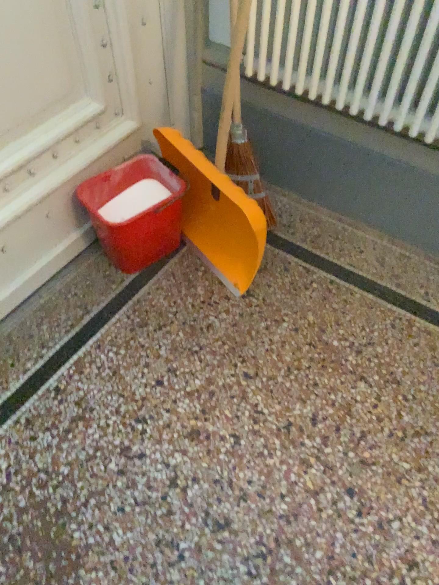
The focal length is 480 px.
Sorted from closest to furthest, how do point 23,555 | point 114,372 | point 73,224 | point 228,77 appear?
point 23,555, point 228,77, point 114,372, point 73,224

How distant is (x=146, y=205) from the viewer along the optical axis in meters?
1.58

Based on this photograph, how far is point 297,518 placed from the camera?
1158mm

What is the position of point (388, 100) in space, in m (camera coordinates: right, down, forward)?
(0.47, -0.51, 1.34)

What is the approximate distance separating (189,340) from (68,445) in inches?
17.5

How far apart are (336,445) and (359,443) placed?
61mm

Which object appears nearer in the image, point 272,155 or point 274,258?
point 274,258

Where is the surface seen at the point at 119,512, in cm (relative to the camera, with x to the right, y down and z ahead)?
(-24, 55, 118)

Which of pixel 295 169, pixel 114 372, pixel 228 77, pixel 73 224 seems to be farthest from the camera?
pixel 295 169

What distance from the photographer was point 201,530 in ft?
3.76

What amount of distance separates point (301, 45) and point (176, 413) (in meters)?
1.10

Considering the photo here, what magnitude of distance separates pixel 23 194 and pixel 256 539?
3.57 feet

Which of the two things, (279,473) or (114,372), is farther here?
(114,372)

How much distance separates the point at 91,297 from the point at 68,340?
170mm

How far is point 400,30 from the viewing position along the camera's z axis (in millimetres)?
1215

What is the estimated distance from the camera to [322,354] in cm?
143

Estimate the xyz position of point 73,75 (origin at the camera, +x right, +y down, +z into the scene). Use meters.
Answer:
(-0.40, -0.59, 1.35)

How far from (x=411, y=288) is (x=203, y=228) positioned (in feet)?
2.36

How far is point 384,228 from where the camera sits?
171cm

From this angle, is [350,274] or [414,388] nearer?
[414,388]

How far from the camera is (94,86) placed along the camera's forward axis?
1423 mm

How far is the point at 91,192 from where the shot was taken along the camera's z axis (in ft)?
4.94

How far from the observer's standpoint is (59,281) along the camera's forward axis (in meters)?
1.60
